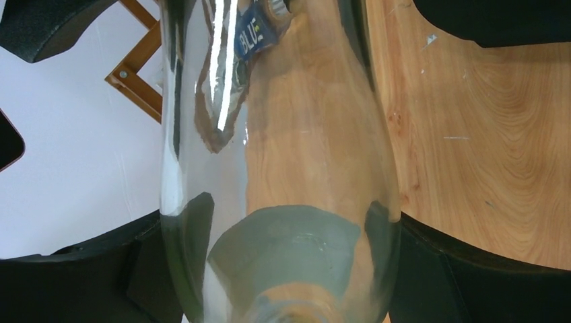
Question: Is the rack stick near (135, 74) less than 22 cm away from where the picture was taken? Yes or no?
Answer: no

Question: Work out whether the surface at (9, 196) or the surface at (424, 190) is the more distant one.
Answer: surface at (9, 196)

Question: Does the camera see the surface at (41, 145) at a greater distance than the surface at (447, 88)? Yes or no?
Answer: yes

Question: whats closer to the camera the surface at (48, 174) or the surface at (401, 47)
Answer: surface at (401, 47)

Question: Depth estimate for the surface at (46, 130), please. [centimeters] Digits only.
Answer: 50.6

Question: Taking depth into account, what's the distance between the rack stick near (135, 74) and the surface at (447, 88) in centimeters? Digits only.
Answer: 34.3

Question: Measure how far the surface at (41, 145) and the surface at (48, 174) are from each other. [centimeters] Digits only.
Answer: 5.3

